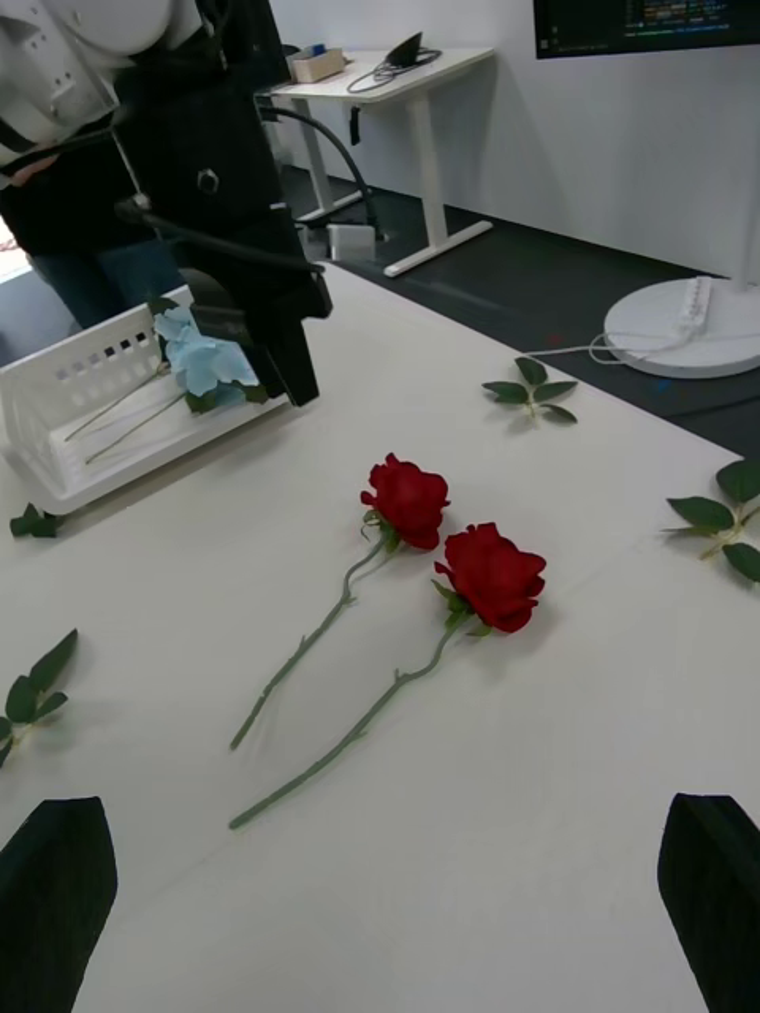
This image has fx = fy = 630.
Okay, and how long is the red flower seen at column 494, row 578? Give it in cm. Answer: 8.6
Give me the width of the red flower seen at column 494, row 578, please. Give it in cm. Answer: 6.1
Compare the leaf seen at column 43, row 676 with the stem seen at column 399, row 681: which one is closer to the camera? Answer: stem
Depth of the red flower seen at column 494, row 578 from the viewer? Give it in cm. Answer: 49.0
